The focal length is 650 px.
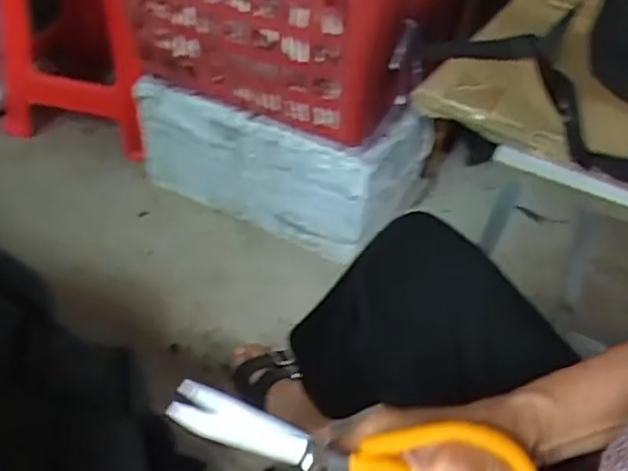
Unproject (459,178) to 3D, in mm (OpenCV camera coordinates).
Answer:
(309, -122, 1374)

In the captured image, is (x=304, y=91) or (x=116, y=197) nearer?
(x=304, y=91)

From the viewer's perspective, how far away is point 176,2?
98.6cm

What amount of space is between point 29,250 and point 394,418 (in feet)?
3.21

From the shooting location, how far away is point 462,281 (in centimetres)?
58.8

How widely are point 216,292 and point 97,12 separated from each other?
0.57 m

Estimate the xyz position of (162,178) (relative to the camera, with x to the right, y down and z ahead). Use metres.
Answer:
(-0.295, -0.112, 1.260)

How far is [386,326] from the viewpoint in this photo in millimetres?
618

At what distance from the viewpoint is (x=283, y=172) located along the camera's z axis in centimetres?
112.8

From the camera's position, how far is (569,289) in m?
1.09

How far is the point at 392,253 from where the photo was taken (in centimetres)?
57.4

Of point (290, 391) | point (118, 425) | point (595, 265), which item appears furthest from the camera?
point (595, 265)

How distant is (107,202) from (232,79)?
375 mm

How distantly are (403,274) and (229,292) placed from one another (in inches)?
26.58

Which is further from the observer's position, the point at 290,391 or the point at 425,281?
the point at 290,391

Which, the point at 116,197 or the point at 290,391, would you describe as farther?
the point at 116,197

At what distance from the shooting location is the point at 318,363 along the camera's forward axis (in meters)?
0.73

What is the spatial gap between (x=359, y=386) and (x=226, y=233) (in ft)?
2.03

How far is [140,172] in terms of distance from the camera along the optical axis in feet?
4.32

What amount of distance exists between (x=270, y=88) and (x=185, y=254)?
38.6 centimetres

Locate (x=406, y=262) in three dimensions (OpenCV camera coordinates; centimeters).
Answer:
(8.3, 2.4, 57.5)

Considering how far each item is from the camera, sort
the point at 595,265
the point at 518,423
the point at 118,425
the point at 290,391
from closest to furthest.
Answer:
the point at 518,423 → the point at 118,425 → the point at 290,391 → the point at 595,265

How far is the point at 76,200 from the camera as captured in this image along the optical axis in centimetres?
120.7
